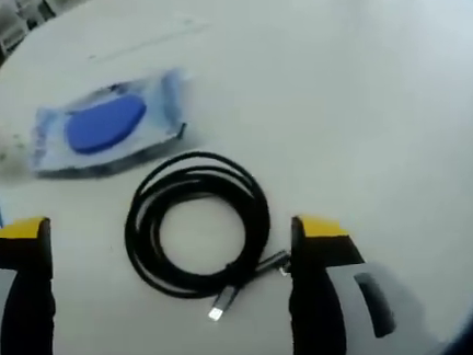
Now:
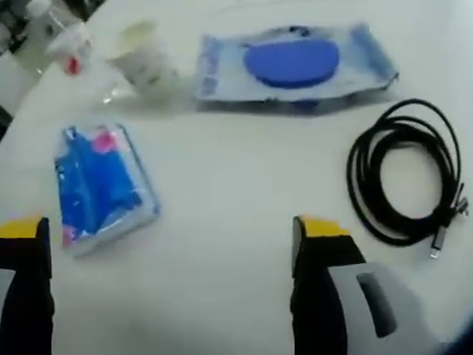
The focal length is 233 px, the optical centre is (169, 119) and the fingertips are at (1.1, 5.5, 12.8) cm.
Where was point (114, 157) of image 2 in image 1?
out of view
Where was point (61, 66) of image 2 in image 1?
out of view
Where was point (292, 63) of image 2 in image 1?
[98, 126]
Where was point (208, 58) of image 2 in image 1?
[38, 132]
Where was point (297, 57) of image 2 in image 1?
[103, 120]
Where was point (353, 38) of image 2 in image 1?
[161, 87]
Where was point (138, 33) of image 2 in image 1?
out of view
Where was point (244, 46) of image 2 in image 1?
[69, 114]
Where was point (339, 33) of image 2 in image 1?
[152, 82]
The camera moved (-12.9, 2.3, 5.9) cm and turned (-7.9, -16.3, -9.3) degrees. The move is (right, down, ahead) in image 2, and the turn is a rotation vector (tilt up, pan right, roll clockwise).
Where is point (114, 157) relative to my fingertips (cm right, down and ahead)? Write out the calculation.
Match in image 1: out of view, so can't triangulate
Estimated depth: about 23.5 cm
Right of the camera: about -5.7 cm
Down from the camera: about 3.9 cm
Offset = (right, down, depth) - fingertips = (-5.7, 3.9, 23.5) - (1.1, 5.5, 12.8) = (-6.8, -1.6, 10.7) cm
Is that point where the fingertips would close? no
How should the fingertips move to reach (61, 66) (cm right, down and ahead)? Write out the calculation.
Match in image 1: out of view, so can't triangulate
Estimated depth: about 26.9 cm
Right of the camera: about -13.7 cm
Down from the camera: about -6.8 cm
Offset = (right, down, depth) - fingertips = (-13.7, -6.8, 26.9) - (1.1, 5.5, 12.8) = (-14.8, -12.3, 14.1) cm
Is that point where the fingertips would close? no
